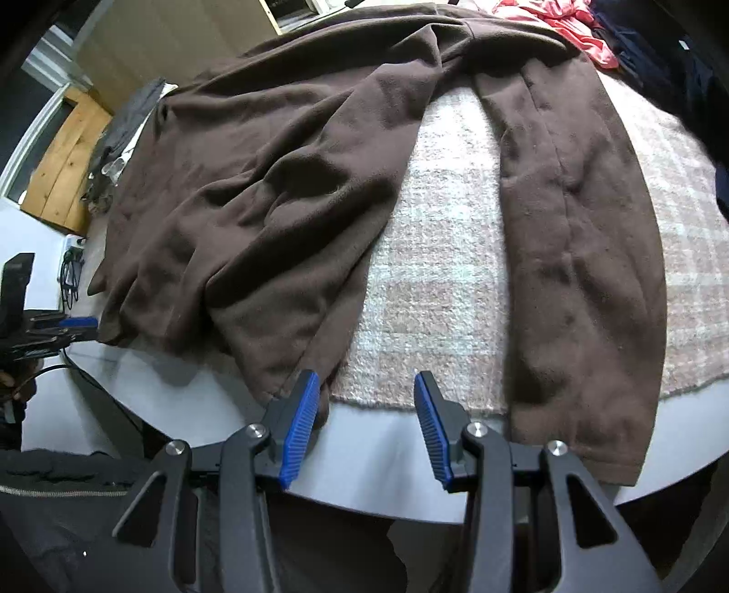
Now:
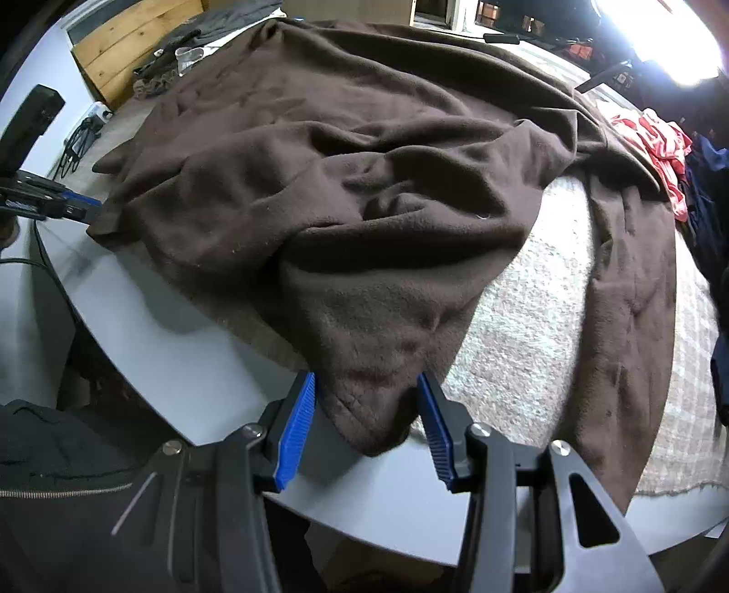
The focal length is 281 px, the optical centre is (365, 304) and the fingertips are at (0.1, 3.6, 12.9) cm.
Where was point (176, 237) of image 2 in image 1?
[154, 320]
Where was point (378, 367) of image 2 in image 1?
[286, 357]
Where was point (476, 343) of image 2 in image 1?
[381, 303]
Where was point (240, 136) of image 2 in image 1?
[162, 226]
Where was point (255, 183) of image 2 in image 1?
[182, 258]
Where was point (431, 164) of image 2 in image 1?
[290, 169]
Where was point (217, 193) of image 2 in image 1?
[164, 278]
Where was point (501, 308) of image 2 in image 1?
[398, 258]
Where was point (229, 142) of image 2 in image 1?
[156, 236]
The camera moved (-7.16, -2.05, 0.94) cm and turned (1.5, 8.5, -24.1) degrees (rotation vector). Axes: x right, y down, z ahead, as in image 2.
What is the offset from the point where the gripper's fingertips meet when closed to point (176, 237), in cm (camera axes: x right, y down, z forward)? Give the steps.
Match in image 1: (154, 320)
Lens distortion: too large to triangulate
Estimated depth ≈ 14.1 cm
Right of the camera ≈ -11.7 cm
Down from the camera ≈ -4.1 cm
From the fingertips = (right, down, depth) - fingertips = (-11.7, -4.1, 14.1) - (0.1, 3.6, 12.9) = (-11.8, -7.7, 1.2) cm
Between the fingers? no
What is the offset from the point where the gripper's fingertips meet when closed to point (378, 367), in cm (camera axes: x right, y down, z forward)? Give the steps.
Match in image 1: (286, 357)
Lens distortion: small
Without the rotation = (286, 357) rotated by (-1.5, -8.5, 24.1) degrees = (222, 320)
Shift in x = 222 - 378 = -156 px
Pixels from centre = 222 - 365 = -143 px
Depth = (focal length · move right - pixels from centre · move ahead) / shift = (281 · (-7.16) - (-143) · 0.94) / (-156) = (-2011.96 - (-134.42)) / (-156) = -1877.54 / (-156) = 12.0 cm
Right of the camera = (x - centre x) · depth / focal length = (378 - 365) · 12.0 / 281 = 0.6 cm
Down from the camera = (y - centre y) · depth / focal length = (367 - 304) · 12.0 / 281 = 2.7 cm
From the fingertips = (right, down, depth) - fingertips = (0.6, 2.7, 12.0) - (0.1, 3.6, 12.9) = (0.5, -0.9, -0.9) cm
Between the fingers? maybe
